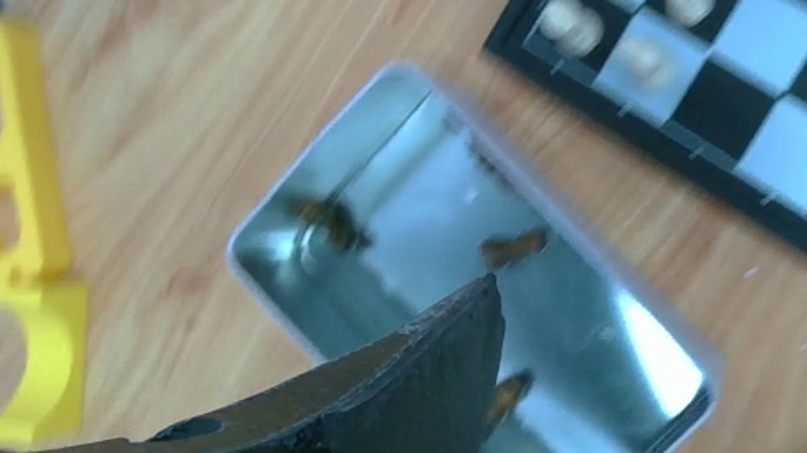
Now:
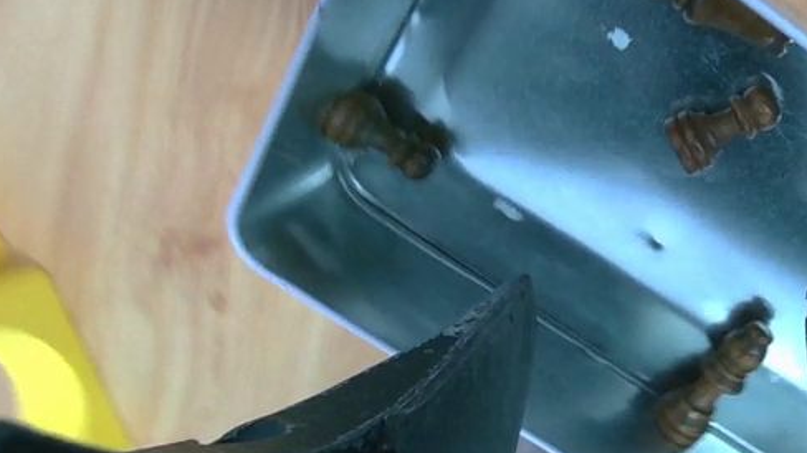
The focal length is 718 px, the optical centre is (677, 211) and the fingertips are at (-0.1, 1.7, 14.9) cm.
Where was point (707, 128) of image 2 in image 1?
[500, 247]
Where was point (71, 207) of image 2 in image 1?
[127, 246]
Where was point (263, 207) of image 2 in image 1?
[249, 243]
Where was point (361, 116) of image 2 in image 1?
[320, 212]
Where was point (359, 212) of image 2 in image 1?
[301, 269]
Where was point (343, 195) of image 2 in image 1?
[296, 252]
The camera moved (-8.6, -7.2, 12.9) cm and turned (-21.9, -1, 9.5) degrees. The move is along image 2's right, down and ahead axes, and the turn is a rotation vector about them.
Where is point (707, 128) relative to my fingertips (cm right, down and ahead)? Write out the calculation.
In image 1: (500, 247)
Lens distortion: small
Corrected for the turn = (500, 247) rotated by (21.9, 1, -9.5) degrees = (490, -5)
Disparity in x = 490 − 707 = -217 px
Pixels from centre = 490 − 677 = -187 px
Depth = (focal length × move right − pixels from centre × move ahead) ÷ disparity = (718 × (-8.6) − (-187) × 12.9) ÷ (-217) = (-6174.8 − (-2412.3)) ÷ (-217) = -3762.5 ÷ (-217) = 17.3 cm
Right of the camera = (x − centre x) × depth ÷ focal length = (707 − 677) × 17.3 ÷ 718 = 0.7 cm
Down from the camera = (y − centre y) × depth ÷ focal length = (128 − 211) × 17.3 ÷ 718 = -2.0 cm
Offset = (right, down, depth) − fingertips = (0.7, -2.0, 17.3) − (-0.1, 1.7, 14.9) = (0.8, -3.7, 2.4) cm
If I closed now, would that point be between the fingertips? no
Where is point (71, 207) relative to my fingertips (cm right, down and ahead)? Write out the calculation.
In image 1: (127, 246)
Lens distortion: small
Corrected for the turn = (127, 246) rotated by (21.9, 1, -9.5) degrees = (120, 60)
Disparity in y = 60 − 207 = -147 px
Pixels from centre = 60 − 211 = -151 px
Depth = (focal length × move down − pixels from centre × move ahead) ÷ disparity = (718 × (-7.2) − (-151) × 12.9) ÷ (-147) = (-5169.6 − (-1947.9)) ÷ (-147) = -3221.7 ÷ (-147) = 21.9 cm
Right of the camera ≈ -18.8 cm
Down from the camera ≈ -0.1 cm
Offset = (right, down, depth) − fingertips = (-18.8, -0.1, 21.9) − (-0.1, 1.7, 14.9) = (-18.7, -1.8, 7.0) cm
If I closed now, would that point be between the fingertips? no
